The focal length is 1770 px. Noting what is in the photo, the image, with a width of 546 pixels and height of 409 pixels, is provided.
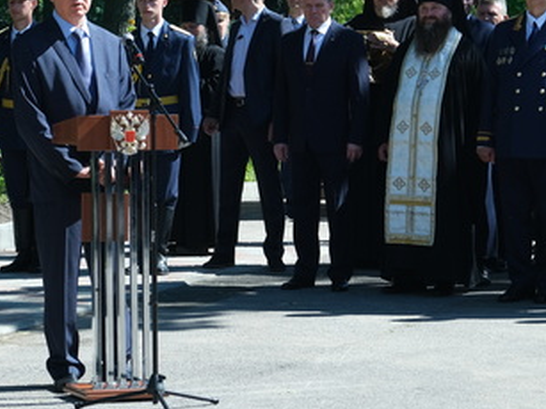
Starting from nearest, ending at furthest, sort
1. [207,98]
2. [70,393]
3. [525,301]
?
[70,393] < [525,301] < [207,98]

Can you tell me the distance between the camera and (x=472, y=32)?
13.1 metres

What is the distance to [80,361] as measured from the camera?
8.75 metres

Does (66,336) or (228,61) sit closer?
(66,336)

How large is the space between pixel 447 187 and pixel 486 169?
48 cm

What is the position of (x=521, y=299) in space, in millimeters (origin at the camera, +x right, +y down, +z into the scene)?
(1653, 632, 11720)

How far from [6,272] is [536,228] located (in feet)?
13.1

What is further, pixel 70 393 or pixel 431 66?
pixel 431 66

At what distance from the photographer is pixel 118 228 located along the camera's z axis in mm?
8086

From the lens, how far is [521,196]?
1172 centimetres

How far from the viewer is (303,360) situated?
30.3 ft

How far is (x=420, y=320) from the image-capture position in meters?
10.7

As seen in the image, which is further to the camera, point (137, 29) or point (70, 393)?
point (137, 29)

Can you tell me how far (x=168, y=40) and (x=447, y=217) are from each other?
104 inches

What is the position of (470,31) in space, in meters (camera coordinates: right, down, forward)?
(1.46, -1.28, 13.03)

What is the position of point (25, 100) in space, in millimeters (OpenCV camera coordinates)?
(-1144, -482, 8173)

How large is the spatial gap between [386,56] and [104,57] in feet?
16.4

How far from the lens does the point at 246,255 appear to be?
47.7 ft

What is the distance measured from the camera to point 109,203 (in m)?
8.09

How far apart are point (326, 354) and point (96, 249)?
179cm

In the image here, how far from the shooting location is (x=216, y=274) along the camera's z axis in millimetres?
13201

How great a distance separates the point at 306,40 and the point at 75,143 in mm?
4668

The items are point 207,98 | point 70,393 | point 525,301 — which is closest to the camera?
point 70,393
